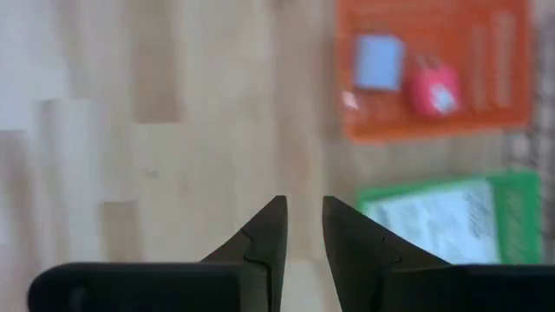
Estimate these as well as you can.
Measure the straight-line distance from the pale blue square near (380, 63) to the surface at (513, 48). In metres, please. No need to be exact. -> 0.11 m
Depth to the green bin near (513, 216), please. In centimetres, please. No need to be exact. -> 25 cm
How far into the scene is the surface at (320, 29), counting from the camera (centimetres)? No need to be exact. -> 27 cm
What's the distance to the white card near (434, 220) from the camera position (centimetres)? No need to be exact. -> 25 cm
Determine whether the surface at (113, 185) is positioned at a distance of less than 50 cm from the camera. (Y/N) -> Y
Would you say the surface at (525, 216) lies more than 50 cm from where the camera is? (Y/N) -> N
